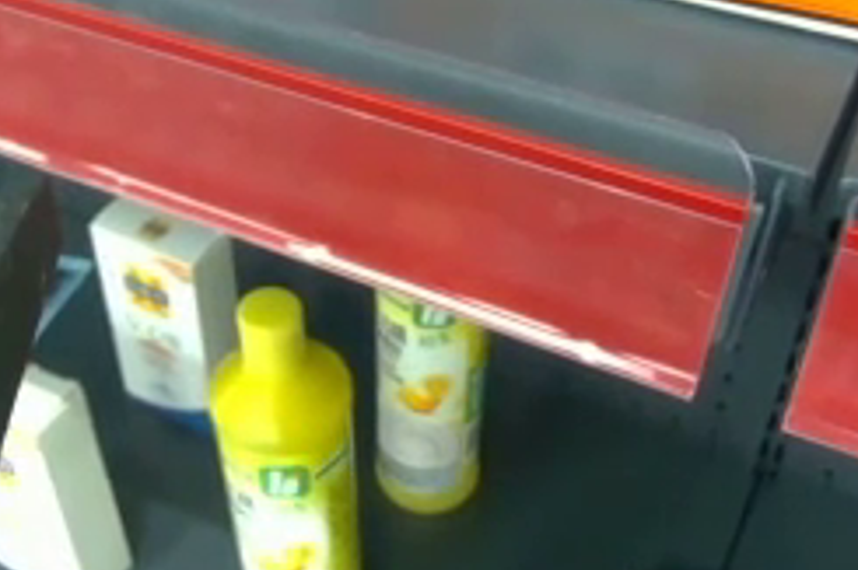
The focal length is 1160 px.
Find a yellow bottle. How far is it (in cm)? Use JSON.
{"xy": [285, 379], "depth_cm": 46.2}
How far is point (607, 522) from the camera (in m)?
0.644
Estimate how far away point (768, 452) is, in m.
0.669
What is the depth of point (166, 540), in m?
0.638
